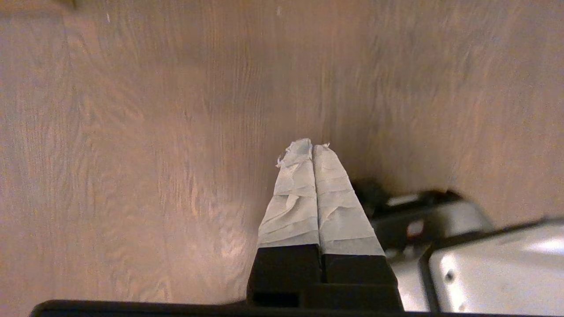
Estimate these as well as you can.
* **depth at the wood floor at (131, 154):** 613 millimetres.
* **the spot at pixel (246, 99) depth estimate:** 638 millimetres.
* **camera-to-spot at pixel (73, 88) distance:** 554 millimetres.
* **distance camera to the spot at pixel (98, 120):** 579 millimetres.
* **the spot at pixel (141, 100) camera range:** 588 millimetres.
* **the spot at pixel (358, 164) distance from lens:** 744 millimetres.
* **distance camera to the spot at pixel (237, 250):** 724 millimetres.
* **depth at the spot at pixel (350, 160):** 734 millimetres.
